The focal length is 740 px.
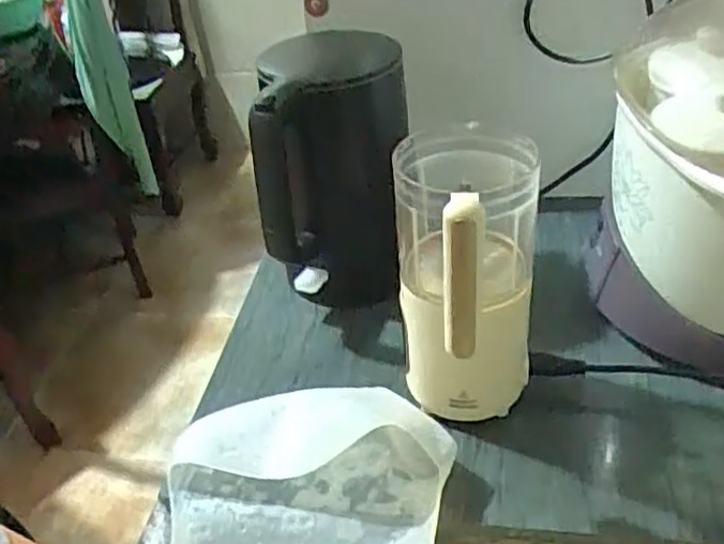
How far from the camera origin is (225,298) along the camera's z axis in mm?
2223

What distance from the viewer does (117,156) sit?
2284mm

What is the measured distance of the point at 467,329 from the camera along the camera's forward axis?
0.517 m

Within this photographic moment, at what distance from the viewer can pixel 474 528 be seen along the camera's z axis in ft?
1.949

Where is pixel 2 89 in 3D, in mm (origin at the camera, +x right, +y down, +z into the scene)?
(-1117, -568, 2294)

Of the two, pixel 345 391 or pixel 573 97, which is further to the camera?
pixel 573 97

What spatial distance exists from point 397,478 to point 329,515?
6.4cm

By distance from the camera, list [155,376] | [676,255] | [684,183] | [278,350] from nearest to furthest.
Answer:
[684,183] → [676,255] → [278,350] → [155,376]

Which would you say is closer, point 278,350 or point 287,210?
point 287,210

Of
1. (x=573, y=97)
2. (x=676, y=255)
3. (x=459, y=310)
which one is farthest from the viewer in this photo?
(x=573, y=97)

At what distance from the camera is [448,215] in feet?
1.481

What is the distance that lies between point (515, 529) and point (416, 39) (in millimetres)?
573

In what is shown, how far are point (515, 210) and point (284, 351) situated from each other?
338 mm

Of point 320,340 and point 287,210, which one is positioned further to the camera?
point 320,340

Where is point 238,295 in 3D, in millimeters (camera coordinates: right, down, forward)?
(-380, 71, 2269)

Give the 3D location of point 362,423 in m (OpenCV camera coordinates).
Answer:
(0.000, 0.119, 0.581)

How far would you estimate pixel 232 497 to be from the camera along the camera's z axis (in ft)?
1.979

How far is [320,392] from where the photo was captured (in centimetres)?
62.1

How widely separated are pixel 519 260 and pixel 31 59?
1924 mm

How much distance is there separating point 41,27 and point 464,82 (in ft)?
4.961

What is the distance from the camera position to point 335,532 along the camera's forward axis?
22.47 inches

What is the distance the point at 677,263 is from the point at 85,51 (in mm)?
1793

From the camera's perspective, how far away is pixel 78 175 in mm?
2524
